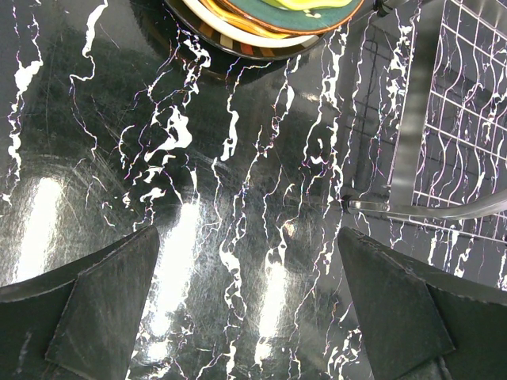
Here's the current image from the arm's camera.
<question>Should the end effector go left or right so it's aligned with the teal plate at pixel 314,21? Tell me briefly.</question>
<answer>Measured against the claw, the teal plate at pixel 314,21 lies right.</answer>
